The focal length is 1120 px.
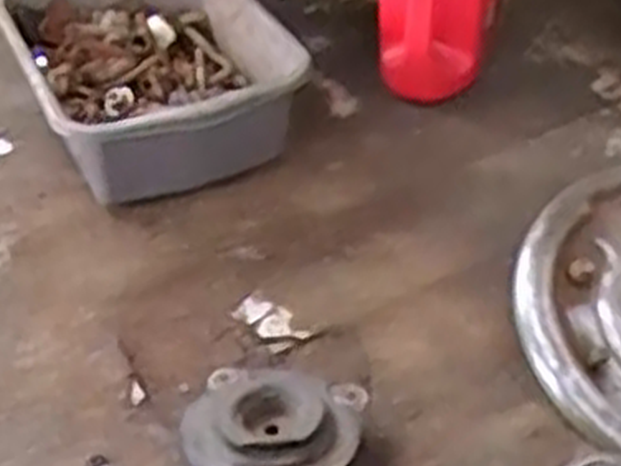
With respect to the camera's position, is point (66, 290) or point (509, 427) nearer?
point (509, 427)

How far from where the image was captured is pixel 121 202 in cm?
104.6

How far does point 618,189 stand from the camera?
947 millimetres

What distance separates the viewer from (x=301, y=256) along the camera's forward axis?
1.01 meters

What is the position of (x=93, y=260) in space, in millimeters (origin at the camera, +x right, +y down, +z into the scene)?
(-197, 25, 1002)

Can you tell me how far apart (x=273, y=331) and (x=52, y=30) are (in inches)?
15.38

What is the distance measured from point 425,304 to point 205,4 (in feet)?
1.31

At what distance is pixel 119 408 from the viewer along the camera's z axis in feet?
2.93

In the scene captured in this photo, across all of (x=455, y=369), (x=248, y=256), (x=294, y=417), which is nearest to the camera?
(x=294, y=417)

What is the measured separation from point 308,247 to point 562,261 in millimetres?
227

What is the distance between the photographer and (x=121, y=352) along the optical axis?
3.026 feet

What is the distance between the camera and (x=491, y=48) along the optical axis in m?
1.21

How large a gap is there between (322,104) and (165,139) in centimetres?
22.4

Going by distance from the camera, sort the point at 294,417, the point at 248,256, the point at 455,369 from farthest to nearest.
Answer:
the point at 248,256, the point at 455,369, the point at 294,417

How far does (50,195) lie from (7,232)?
6.4 cm

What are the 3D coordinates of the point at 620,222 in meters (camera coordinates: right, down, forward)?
(0.247, -0.009, 0.933)

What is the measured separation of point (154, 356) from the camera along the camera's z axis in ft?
3.04

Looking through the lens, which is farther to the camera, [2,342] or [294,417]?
[2,342]

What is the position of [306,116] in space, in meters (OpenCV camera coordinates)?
(-0.005, -0.118, 1.137)

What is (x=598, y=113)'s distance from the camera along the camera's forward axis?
1.13 metres

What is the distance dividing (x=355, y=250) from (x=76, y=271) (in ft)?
0.83

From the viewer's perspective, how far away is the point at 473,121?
1.14 m

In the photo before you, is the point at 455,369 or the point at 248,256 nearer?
the point at 455,369
